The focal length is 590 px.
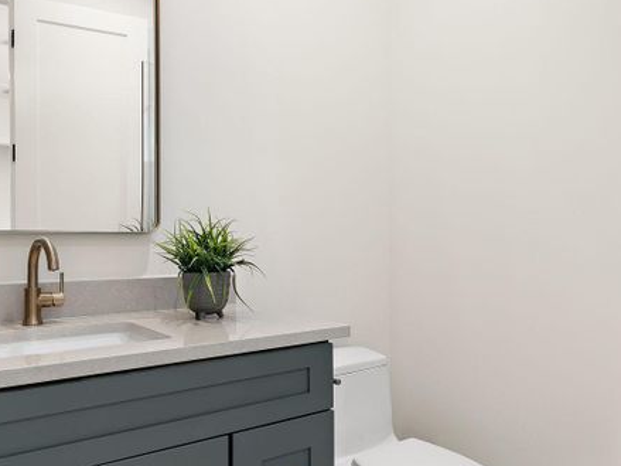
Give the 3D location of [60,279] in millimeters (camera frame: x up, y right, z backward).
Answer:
(-125, -668, -1506)

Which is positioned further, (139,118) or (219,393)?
(139,118)

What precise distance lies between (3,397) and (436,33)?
74.2 inches

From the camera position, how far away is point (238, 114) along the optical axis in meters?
1.93

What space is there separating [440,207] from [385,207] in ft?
0.80

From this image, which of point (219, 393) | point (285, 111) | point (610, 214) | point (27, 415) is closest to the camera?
point (27, 415)

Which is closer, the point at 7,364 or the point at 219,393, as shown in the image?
the point at 7,364

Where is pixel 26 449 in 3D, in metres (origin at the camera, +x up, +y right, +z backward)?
(-0.37, -0.49, -0.97)

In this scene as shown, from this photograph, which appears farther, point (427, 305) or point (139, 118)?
point (427, 305)

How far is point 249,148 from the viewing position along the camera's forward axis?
1.95 m

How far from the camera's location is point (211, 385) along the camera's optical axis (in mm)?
1206

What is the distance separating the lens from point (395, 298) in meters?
2.35

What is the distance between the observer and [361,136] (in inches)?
89.4

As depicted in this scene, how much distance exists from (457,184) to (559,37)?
0.55 metres

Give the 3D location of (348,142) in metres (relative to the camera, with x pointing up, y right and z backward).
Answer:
(0.34, 0.13, -2.23)

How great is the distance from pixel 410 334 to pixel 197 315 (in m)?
1.01

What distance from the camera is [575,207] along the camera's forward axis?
1818mm

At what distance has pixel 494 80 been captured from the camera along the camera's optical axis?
6.66ft

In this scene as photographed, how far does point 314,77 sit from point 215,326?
107 cm

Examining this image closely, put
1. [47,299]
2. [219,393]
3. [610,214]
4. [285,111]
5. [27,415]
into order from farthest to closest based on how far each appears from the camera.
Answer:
1. [285,111]
2. [610,214]
3. [47,299]
4. [219,393]
5. [27,415]

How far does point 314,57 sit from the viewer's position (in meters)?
2.13

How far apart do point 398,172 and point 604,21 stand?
2.76ft

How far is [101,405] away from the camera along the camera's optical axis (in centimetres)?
105
